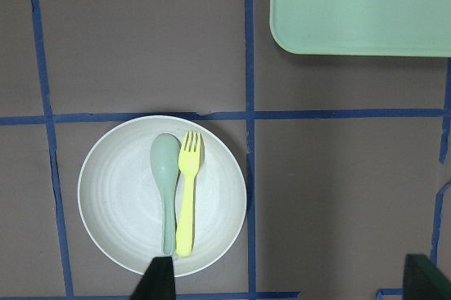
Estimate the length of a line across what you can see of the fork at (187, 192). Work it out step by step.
Real span ≈ 15.6 cm
Edges: (183, 256), (191, 131)
Span in pixels = √((191 − 183)² + (256 − 131)²) = 125 px
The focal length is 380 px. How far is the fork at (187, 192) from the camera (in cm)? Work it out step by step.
Distance = focal length × real span / span in pixels = 380 × 15.6 / 125 = 47.4 cm
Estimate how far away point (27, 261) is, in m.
0.493
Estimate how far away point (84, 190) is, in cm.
45.6
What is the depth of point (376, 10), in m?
0.430
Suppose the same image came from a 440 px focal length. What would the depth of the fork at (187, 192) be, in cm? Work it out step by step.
Distance = focal length × real span / span in pixels = 440 × 15.6 / 125 = 54.9 cm
